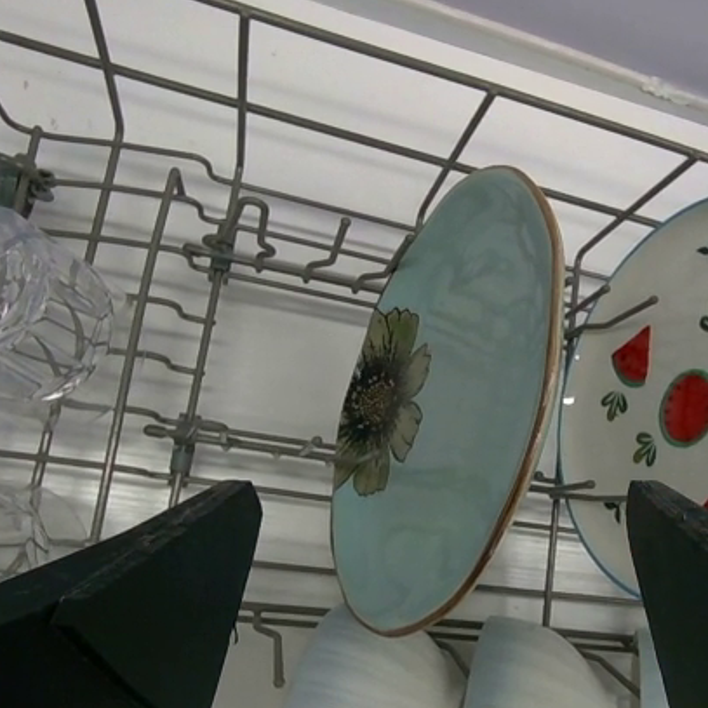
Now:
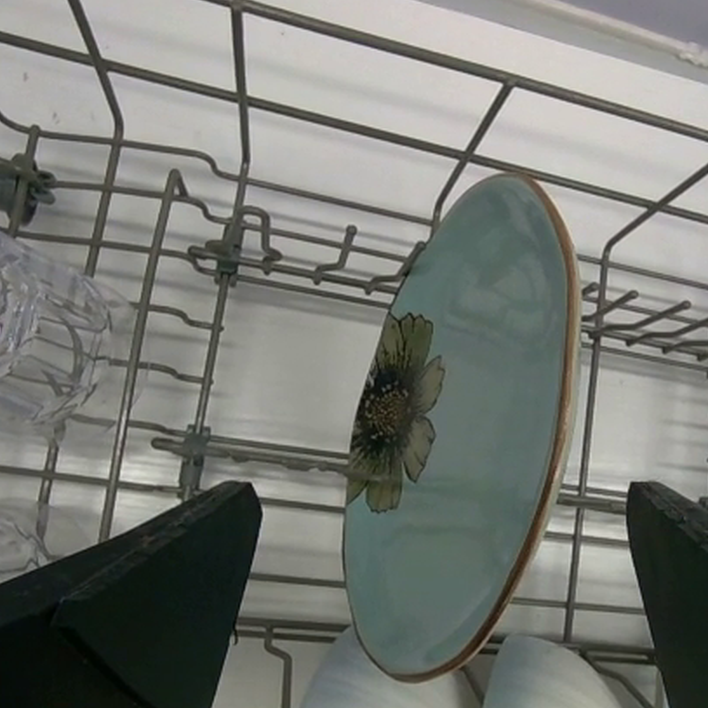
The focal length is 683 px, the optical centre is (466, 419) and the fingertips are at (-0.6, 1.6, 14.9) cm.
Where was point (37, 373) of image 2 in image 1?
[39, 351]
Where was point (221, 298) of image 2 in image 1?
[214, 294]
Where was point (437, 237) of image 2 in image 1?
[423, 234]
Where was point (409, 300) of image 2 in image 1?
[396, 295]
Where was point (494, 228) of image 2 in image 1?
[479, 226]
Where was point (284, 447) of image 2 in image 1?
[273, 438]
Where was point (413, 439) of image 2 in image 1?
[399, 423]
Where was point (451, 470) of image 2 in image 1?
[433, 462]
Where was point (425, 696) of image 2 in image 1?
[414, 667]
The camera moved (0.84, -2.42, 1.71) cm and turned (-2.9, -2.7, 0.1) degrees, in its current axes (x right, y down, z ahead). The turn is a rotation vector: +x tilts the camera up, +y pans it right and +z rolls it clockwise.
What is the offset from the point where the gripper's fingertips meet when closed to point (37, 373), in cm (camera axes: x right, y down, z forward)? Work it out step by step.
In image 1: (39, 351)
Lens distortion: small
Without the rotation = (39, 351) rotated by (2.9, 2.7, -0.1) degrees = (80, 319)
Disparity in y = 319 - 373 = -54 px
Pixels from centre = 319 - 419 = -100 px
Depth = (focal length * move down - pixels from centre * move ahead) / disparity = (683 * (-2.42) - (-100) * 1.71) / (-54) = (-1652.86 - (-171)) / (-54) = -1481.86 / (-54) = 27.4 cm
Right of the camera ~ -17.4 cm
Down from the camera ~ -1.9 cm
From the fingertips = (right, down, depth) - fingertips = (-17.4, -1.9, 27.4) - (-0.6, 1.6, 14.9) = (-16.8, -3.5, 12.5) cm
Would closing now pinch that exact spot? no
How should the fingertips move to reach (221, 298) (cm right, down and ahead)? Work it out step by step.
In image 1: (214, 294)
Lens distortion: small
Without the rotation = (214, 294) rotated by (2.9, 2.7, -0.1) degrees = (247, 261)
Disparity in y = 261 - 298 = -37 px
Pixels from centre = 261 - 419 = -158 px
Depth = (focal length * move down - pixels from centre * move ahead) / disparity = (683 * (-2.42) - (-158) * 1.71) / (-37) = (-1652.86 - (-270.18)) / (-37) = -1382.68 / (-37) = 37.4 cm
Right of the camera = (x - centre x) * depth / focal length = (221 - 466) * 37.4 / 683 = -13.4 cm
Down from the camera = (y - centre y) * depth / focal length = (298 - 419) * 37.4 / 683 = -6.6 cm
From the fingertips = (right, down, depth) - fingertips = (-13.4, -6.6, 37.4) - (-0.6, 1.6, 14.9) = (-12.8, -8.2, 22.5) cm
Would closing now pinch that exact spot? no
